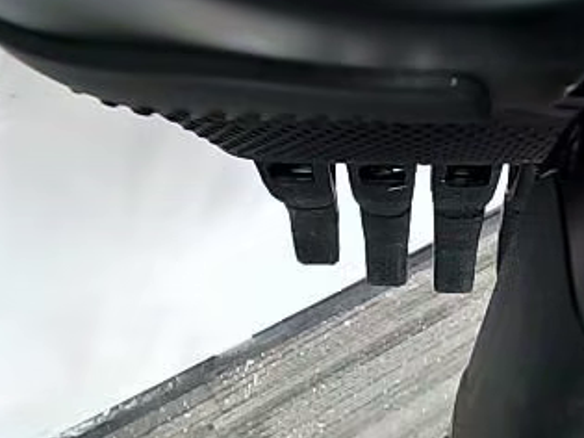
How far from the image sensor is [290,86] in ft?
0.217

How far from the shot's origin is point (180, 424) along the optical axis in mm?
594

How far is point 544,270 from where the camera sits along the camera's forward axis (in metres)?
0.068

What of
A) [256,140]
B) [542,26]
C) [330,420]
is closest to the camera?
[542,26]

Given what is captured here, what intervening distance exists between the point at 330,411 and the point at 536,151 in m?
0.564

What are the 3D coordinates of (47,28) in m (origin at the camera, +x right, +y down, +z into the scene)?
(-0.025, -0.020, 0.069)

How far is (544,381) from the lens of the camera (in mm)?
70

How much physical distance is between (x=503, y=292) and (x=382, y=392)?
55.2 cm

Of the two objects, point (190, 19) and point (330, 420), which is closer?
point (190, 19)

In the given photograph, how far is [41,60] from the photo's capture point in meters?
0.071

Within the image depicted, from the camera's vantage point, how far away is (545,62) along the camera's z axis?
0.189 ft

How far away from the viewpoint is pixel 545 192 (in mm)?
67

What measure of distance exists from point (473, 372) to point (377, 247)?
0.069 m

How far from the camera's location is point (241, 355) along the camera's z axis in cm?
61.1

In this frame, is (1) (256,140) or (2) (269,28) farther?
(1) (256,140)

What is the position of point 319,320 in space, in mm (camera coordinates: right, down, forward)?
(30, 110, 621)

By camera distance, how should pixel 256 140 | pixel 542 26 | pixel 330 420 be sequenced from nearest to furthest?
1. pixel 542 26
2. pixel 256 140
3. pixel 330 420

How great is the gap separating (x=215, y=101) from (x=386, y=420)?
0.579 m

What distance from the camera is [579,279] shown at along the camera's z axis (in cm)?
6.2

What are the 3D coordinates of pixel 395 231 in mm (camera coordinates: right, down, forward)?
(27, 3, 148)

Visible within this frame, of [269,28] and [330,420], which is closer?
[269,28]
